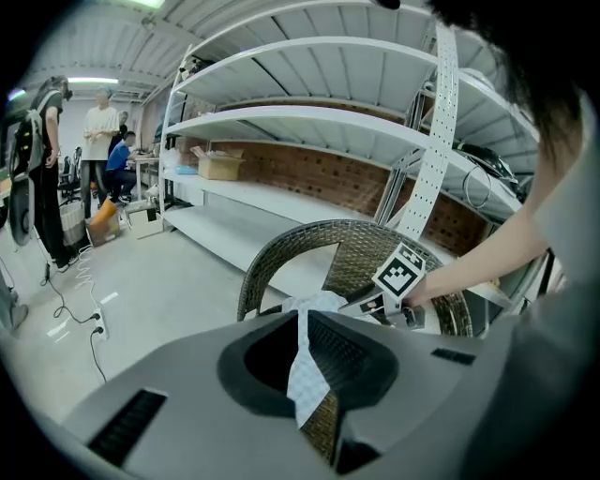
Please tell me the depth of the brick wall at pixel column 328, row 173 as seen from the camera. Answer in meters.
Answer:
1.091 meters
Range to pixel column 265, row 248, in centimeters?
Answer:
34.9 centimeters
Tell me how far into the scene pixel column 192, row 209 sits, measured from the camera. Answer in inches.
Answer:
55.8 inches
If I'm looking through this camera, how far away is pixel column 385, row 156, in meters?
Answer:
0.663 meters
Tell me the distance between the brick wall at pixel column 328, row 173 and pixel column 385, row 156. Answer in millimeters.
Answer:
503 millimeters
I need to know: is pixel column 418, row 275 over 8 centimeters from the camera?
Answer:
yes
